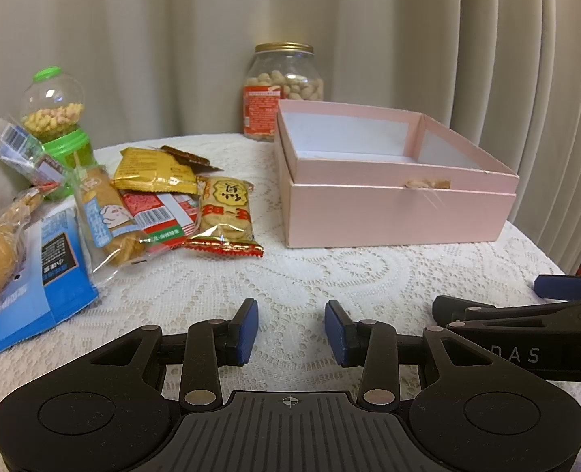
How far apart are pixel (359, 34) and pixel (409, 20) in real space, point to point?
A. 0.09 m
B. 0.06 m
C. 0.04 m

A

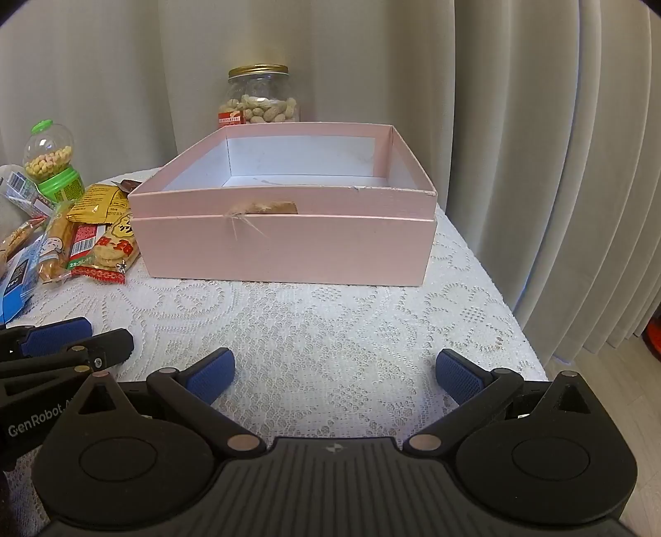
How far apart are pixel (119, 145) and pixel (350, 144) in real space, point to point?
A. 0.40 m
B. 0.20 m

A

